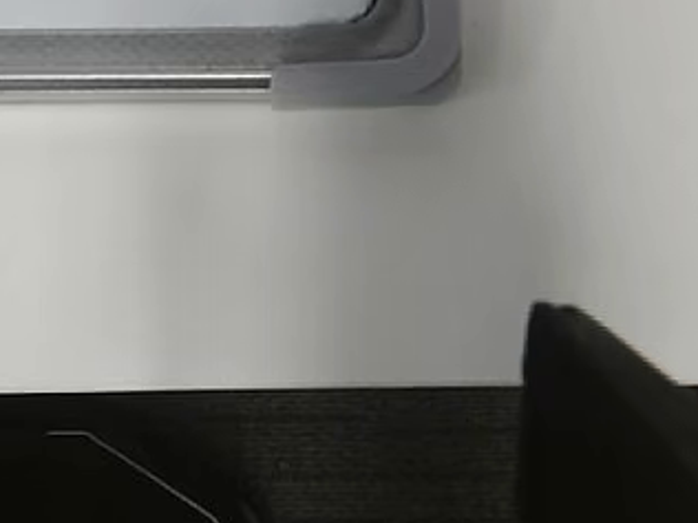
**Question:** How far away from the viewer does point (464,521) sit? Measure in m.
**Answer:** 0.963

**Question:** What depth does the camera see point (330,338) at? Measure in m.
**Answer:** 0.276

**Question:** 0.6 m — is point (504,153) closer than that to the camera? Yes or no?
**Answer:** yes

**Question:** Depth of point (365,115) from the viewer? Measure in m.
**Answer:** 0.277

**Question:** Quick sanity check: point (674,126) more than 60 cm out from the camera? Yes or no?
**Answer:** no

